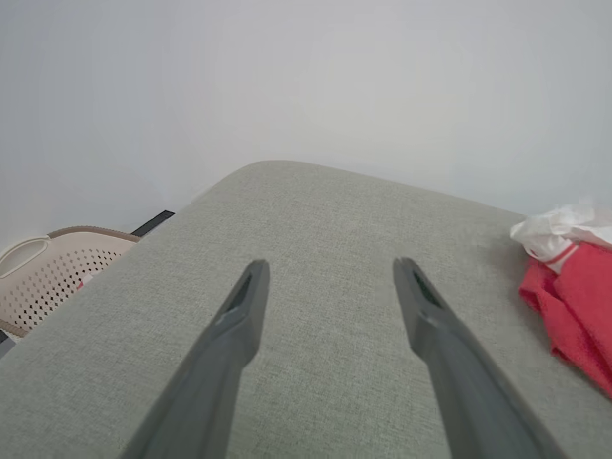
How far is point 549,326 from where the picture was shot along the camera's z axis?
0.741 ft

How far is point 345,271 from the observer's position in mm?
287

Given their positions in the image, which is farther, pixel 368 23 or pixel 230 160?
pixel 230 160

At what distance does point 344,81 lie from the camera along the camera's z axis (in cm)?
53.4

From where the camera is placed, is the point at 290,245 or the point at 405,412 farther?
the point at 290,245

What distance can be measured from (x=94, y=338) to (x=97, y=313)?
2.4cm

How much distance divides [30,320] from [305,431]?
0.652 metres

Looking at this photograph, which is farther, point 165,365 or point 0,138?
point 0,138

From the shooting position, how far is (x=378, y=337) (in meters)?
0.233

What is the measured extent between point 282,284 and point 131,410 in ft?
0.437

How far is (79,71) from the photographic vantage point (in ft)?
1.970

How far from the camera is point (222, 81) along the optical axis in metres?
0.615

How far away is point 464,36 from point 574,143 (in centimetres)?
24.9

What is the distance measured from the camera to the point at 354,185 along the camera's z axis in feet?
1.426

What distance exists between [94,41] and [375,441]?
0.788 meters

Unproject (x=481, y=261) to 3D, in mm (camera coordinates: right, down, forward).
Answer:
(179, 33, 304)

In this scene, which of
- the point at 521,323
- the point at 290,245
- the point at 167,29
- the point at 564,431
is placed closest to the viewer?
the point at 564,431

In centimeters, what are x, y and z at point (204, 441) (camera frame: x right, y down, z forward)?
(-1.8, 3.8, 5.8)

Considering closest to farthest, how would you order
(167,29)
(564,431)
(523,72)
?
(564,431), (523,72), (167,29)

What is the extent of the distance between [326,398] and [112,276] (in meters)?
0.216

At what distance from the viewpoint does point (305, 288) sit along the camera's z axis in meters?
0.272

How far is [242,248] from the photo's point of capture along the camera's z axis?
0.316m

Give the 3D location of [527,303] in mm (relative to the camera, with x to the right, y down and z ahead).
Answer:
(193, 65, 256)
